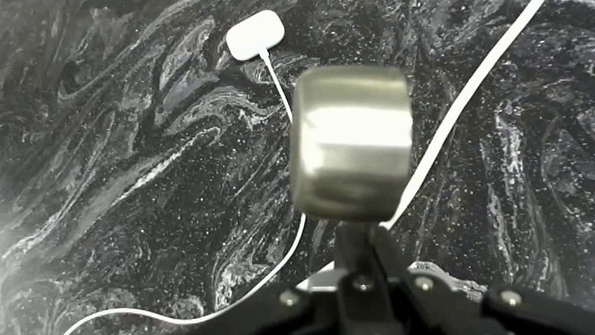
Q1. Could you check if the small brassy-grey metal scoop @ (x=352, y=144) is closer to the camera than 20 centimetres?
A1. yes

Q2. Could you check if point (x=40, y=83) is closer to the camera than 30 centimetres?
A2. no

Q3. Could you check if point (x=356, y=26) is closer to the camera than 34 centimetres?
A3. no

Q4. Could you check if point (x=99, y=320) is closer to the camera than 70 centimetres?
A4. yes

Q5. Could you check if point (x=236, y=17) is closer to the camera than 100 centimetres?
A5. yes

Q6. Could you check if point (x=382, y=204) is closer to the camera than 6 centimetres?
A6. no

